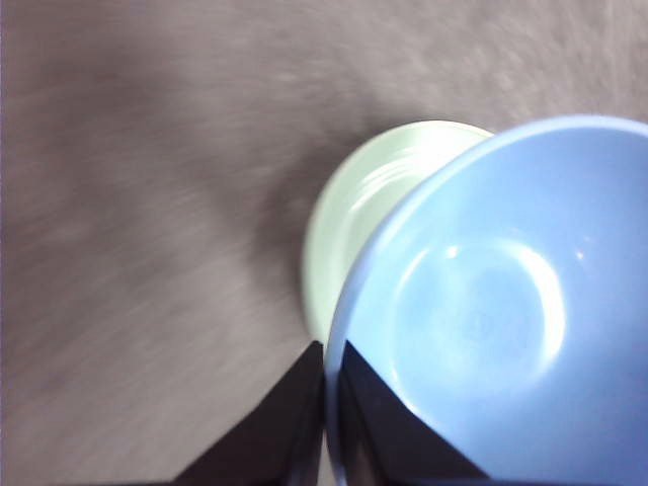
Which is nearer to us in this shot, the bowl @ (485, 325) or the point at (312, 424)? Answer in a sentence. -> Between the bowl @ (485, 325) and the point at (312, 424), the one more in the foreground is the point at (312, 424).
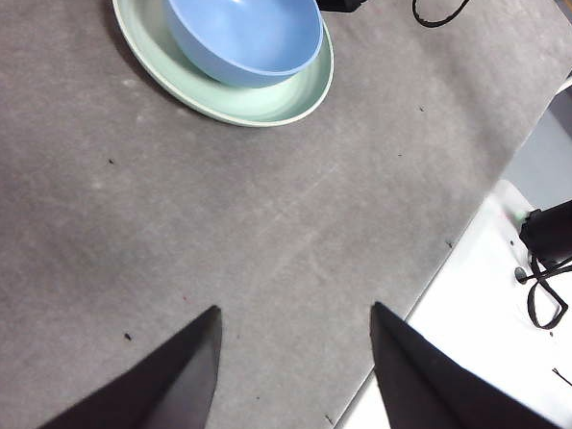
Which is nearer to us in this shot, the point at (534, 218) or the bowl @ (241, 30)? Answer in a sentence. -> Between the point at (534, 218) and the bowl @ (241, 30), the one more in the foreground is the bowl @ (241, 30).
